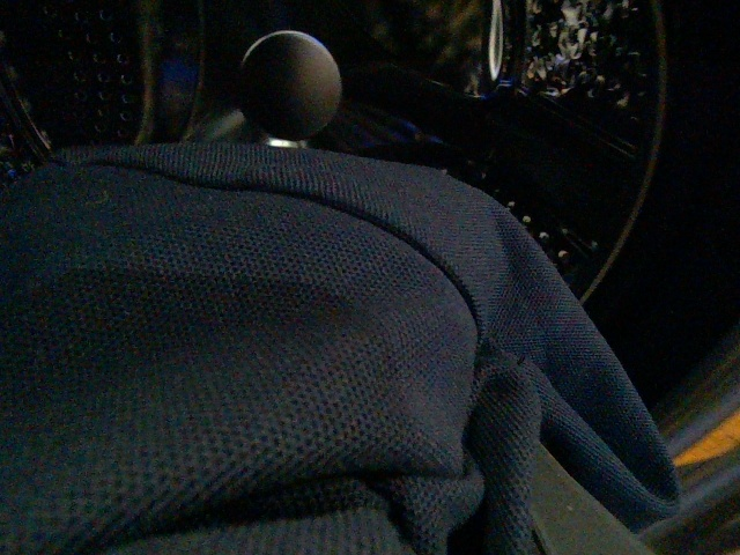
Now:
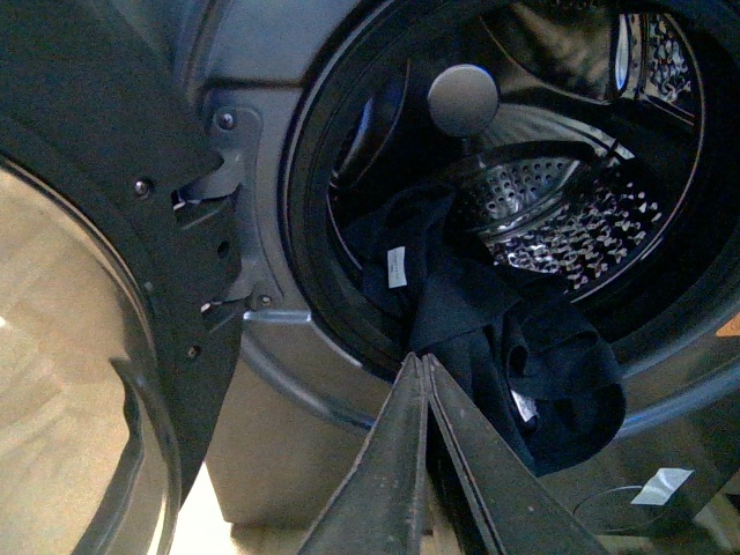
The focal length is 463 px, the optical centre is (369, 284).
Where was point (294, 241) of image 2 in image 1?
out of view
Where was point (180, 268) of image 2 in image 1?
out of view
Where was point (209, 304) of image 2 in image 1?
out of view
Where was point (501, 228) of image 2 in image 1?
hidden
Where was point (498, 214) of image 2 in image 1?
hidden
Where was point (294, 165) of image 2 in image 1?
out of view
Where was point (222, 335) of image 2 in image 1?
out of view
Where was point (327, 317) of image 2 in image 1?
out of view
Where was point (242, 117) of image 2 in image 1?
out of view
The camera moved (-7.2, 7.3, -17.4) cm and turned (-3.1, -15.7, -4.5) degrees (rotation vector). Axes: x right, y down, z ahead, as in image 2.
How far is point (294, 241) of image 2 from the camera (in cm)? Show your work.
Same point in image 1: out of view, so can't triangulate
Depth ≈ 35.1 cm
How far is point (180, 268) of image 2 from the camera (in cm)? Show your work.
Same point in image 1: out of view, so can't triangulate
Depth ≈ 28.0 cm
